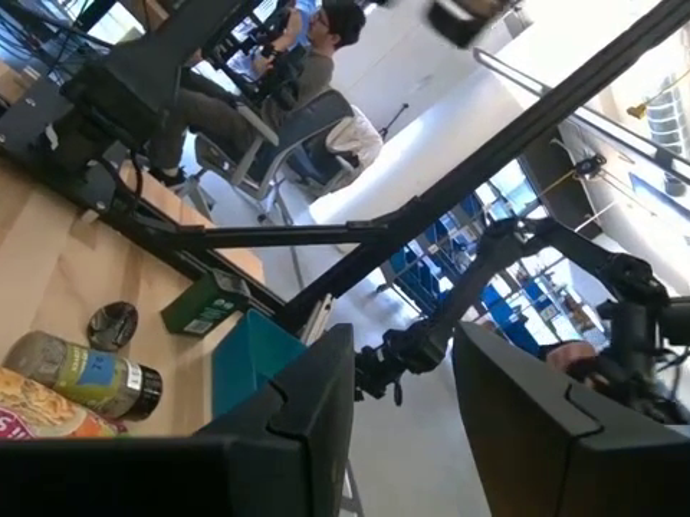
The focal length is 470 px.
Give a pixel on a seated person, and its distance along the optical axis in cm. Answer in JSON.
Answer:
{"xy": [314, 72], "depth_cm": 182.9}

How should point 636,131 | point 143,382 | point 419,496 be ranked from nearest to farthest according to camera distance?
point 143,382, point 419,496, point 636,131

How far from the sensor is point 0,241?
0.416 m

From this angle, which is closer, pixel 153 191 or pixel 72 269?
pixel 72 269

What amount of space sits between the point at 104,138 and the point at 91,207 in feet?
0.250

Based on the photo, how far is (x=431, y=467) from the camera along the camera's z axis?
3018 millimetres

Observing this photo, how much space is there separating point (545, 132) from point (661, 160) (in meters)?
2.674

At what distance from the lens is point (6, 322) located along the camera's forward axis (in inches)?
14.56

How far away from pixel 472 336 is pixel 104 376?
331 mm

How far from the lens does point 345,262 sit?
68.2 cm

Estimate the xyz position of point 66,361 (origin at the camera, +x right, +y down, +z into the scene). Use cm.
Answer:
(-19.2, 7.1, 32.8)

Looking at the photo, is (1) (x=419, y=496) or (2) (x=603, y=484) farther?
(1) (x=419, y=496)

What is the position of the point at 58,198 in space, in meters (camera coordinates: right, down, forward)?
(-0.310, -0.065, 0.518)

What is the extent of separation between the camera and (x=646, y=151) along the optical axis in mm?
2841

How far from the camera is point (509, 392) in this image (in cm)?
7.4

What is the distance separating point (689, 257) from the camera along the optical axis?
382.1cm

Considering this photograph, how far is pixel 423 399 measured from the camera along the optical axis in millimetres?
3750

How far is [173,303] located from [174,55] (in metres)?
0.265
